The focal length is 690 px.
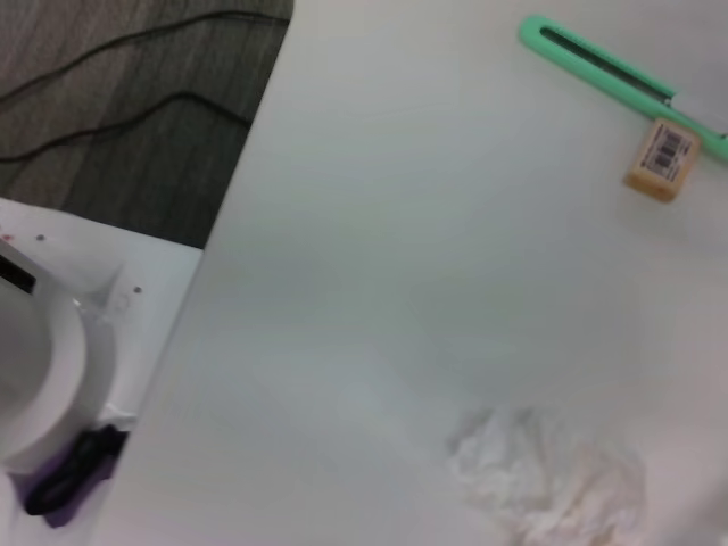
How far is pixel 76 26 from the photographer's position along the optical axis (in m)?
1.175

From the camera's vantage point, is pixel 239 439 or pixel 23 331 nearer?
pixel 239 439

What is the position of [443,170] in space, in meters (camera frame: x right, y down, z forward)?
(0.033, -0.048, 0.316)

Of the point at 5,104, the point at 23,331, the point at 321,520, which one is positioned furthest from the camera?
the point at 5,104

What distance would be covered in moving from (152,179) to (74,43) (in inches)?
11.49

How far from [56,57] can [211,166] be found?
0.332m

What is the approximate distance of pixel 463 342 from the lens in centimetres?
29.1

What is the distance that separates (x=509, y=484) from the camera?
27.4 centimetres

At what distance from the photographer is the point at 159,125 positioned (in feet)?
3.665

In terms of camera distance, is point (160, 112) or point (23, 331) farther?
point (160, 112)

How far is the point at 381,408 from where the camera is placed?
0.282m

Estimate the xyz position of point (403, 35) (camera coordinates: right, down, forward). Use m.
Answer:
(0.015, -0.117, 0.339)

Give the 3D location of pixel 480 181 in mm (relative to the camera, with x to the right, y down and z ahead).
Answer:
(50, -43, 315)

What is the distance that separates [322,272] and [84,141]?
3.080 feet

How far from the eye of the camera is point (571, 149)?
320 millimetres

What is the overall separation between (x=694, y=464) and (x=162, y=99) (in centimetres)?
104.1

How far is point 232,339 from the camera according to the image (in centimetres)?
29.0

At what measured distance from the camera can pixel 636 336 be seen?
29.3 centimetres

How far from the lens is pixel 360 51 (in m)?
0.335

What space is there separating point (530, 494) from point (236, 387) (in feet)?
0.411

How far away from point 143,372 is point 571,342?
0.576 metres

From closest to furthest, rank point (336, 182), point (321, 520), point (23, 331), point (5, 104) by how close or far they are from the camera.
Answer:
point (321, 520)
point (336, 182)
point (23, 331)
point (5, 104)

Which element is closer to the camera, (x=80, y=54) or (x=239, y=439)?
(x=239, y=439)
